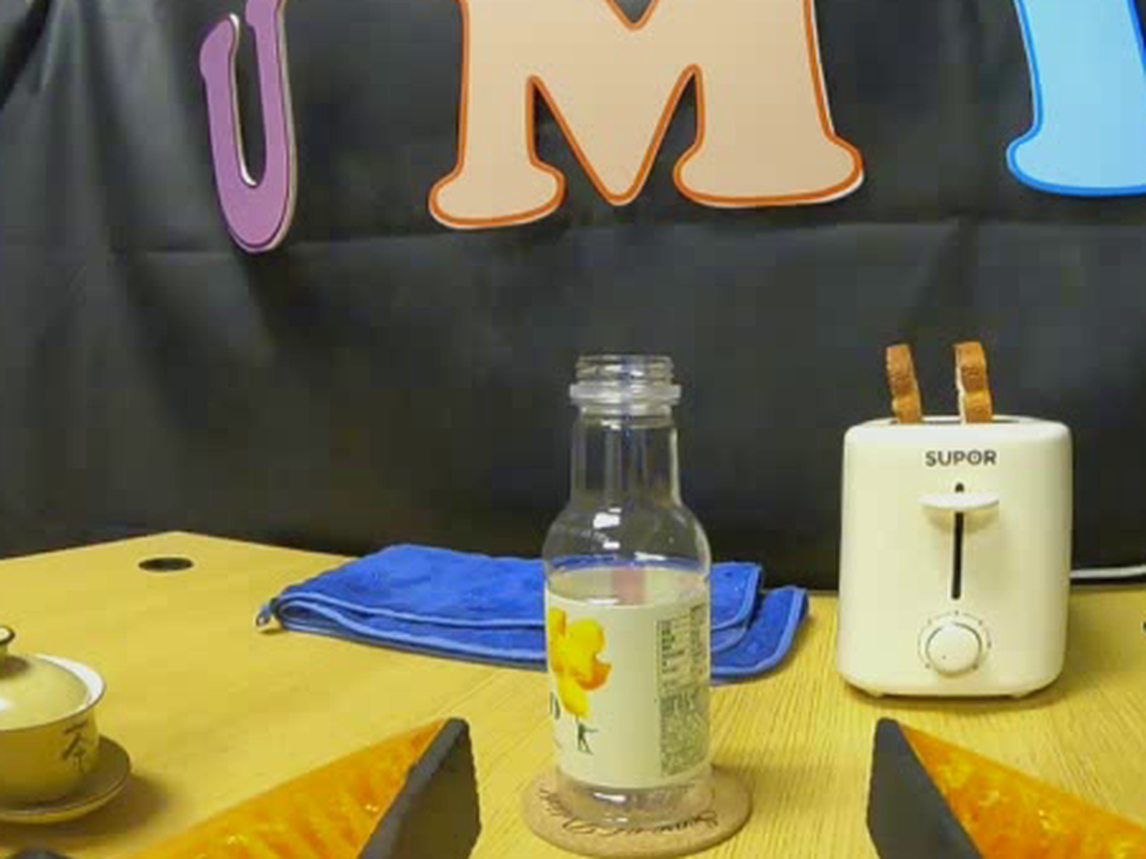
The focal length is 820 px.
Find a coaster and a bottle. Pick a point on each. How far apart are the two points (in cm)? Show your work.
Coaster: at (622, 845), depth ≈ 22.0 cm
Bottle: at (622, 553), depth ≈ 23.1 cm
Difference across the image ≈ 11.0 cm
Depth difference = 23.1 - 22.0 = 1.1 cm
Total distance = sqrt(difference across the image^2 + depth difference^2) = sqrt(11.0^2 + 1.1^2) = 11.1 cm
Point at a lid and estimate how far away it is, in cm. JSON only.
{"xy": [46, 700], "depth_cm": 19.1}
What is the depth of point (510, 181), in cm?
57.2
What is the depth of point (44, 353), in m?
0.633
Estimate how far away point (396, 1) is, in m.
0.599
